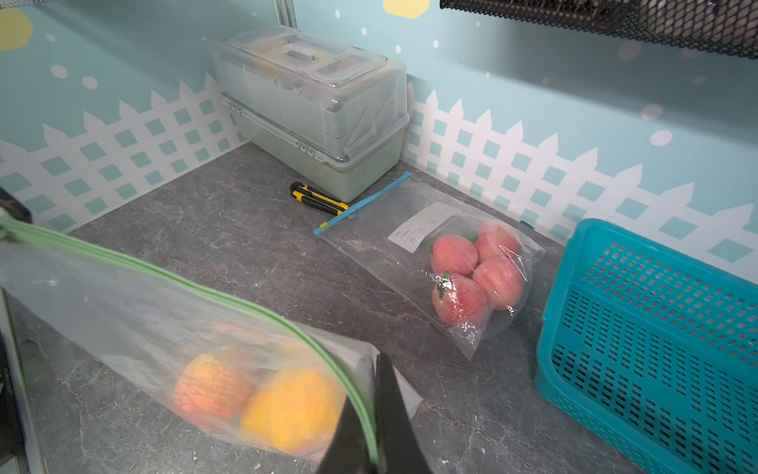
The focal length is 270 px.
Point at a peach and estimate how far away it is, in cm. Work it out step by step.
Pixel: (454, 257)
Opposite edges: (431, 254), (477, 254)
Apparent size = 477 - 431 = 46 px
Real size ~ 7.2 cm
Depth = focal length * real size / apparent size = 270 * 7.2 / 46 = 42.3 cm
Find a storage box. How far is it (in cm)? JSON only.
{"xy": [317, 91], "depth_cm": 43.2}
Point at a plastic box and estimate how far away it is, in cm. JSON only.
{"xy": [648, 344], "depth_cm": 38.6}
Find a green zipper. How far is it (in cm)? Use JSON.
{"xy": [359, 399], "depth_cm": 7.4}
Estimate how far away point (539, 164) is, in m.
0.50
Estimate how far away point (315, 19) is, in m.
0.67
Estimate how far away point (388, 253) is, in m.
0.48
